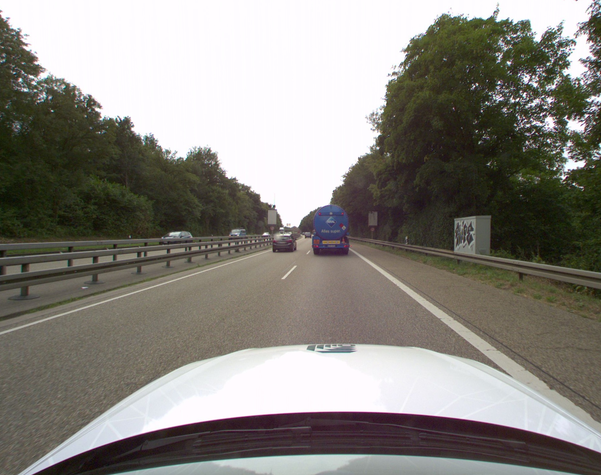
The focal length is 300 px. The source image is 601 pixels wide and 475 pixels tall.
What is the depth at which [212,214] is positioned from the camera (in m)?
63.3

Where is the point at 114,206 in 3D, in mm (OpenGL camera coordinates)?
(-20849, 3482, -35818)

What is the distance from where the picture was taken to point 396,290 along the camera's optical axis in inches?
300

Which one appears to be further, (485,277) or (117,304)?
(485,277)

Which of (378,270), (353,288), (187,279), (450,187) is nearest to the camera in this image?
(353,288)

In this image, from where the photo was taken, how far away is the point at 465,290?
7318 mm

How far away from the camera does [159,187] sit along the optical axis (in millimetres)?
47865

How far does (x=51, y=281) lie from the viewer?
25.0 ft

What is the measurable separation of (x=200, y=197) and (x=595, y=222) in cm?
5861

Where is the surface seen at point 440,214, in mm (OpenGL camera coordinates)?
(8799, 1398, -17779)

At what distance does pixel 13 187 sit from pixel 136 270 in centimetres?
2292

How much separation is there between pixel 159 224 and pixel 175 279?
40.0 m

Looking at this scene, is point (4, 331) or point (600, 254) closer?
point (4, 331)

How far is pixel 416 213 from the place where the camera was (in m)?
25.9

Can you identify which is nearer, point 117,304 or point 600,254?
point 117,304

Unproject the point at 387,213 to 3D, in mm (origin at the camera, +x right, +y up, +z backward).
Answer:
(11290, 3022, -37104)

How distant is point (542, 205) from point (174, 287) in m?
18.9

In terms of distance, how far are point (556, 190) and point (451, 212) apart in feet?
18.9

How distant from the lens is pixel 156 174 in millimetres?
45339

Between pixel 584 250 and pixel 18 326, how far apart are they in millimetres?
15839

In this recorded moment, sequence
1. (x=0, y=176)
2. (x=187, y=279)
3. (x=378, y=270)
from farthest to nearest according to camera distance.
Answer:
(x=0, y=176) → (x=378, y=270) → (x=187, y=279)

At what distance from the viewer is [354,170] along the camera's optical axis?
4309 cm

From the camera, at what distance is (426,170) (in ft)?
55.4
